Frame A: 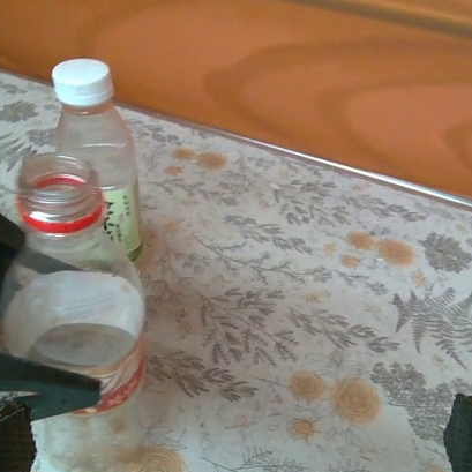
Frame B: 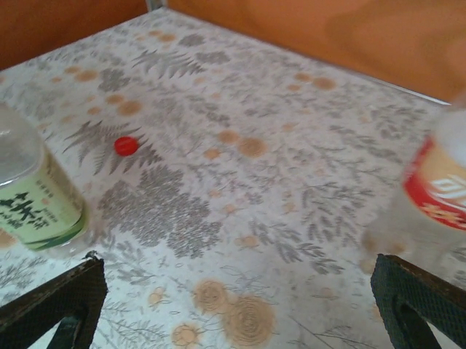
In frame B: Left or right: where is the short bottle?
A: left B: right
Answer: A
